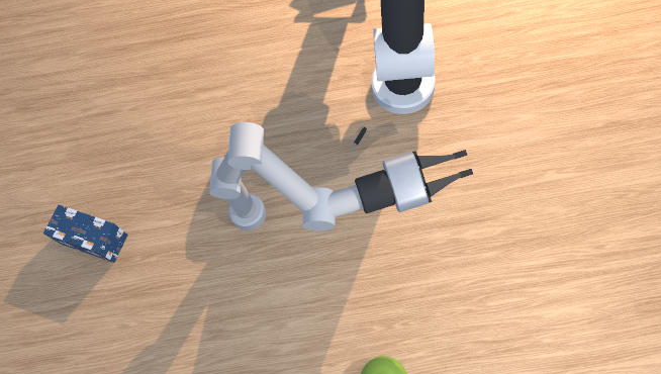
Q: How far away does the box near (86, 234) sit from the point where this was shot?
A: about 1.25 m
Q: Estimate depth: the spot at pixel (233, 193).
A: about 1.13 m
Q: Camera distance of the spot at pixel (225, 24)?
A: about 1.49 m
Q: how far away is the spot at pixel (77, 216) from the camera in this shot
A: about 1.27 m
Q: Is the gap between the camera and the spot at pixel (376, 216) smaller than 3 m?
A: yes
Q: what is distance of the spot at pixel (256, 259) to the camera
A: about 1.28 m
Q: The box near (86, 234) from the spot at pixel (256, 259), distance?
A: about 0.33 m
